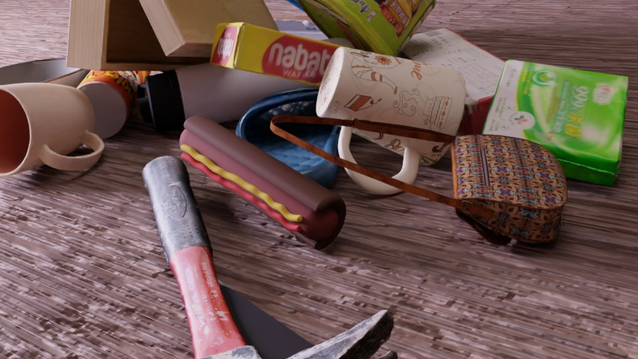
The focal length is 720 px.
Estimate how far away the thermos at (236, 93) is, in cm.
77.3
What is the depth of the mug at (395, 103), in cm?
56.8
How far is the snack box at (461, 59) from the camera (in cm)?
74.1
